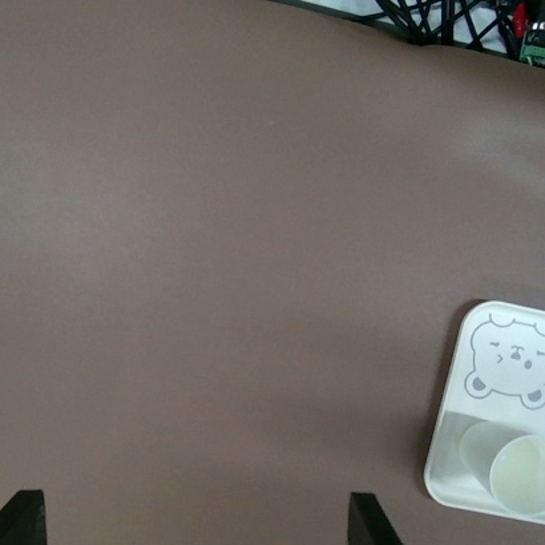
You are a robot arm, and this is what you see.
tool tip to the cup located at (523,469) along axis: 29.5 cm
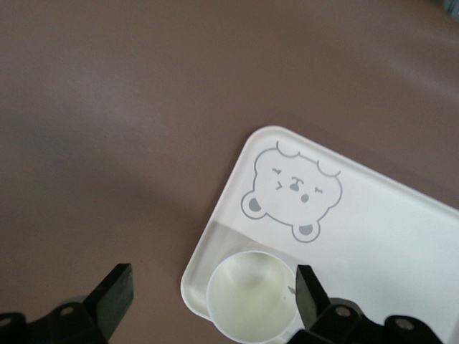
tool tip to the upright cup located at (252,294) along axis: 13.2 cm
